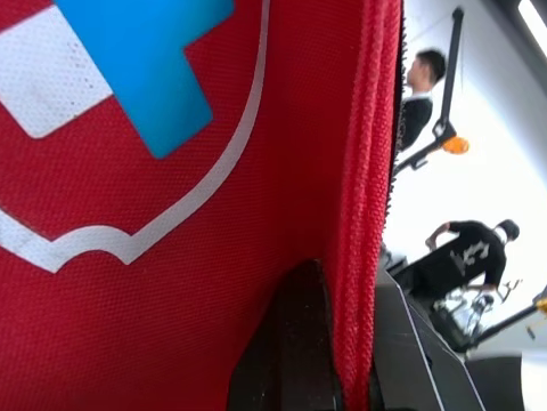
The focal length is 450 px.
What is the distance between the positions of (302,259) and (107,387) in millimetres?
50

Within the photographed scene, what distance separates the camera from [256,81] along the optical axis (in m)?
0.089

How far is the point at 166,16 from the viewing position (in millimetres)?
80

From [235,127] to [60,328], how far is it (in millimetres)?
53

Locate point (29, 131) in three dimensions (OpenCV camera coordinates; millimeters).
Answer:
(-41, -12, 77)

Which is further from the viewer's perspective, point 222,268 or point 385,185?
point 222,268

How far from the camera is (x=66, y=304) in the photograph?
0.087m

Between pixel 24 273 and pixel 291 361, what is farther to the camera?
pixel 24 273

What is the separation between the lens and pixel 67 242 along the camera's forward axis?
8.4 centimetres

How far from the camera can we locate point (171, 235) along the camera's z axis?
89 millimetres

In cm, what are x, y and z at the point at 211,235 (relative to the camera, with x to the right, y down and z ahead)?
(-1.2, 0.6, 9.1)

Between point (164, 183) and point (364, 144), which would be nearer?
point (364, 144)

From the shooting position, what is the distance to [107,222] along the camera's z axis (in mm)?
85

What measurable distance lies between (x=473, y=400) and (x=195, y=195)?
0.196 ft

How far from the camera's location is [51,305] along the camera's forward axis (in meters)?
0.086

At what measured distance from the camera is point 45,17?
75 millimetres

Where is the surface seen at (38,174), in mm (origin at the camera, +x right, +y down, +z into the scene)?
(-41, -5, 79)

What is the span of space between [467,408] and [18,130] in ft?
0.268

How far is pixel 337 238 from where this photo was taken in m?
0.066

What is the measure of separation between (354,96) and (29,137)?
2.16 inches
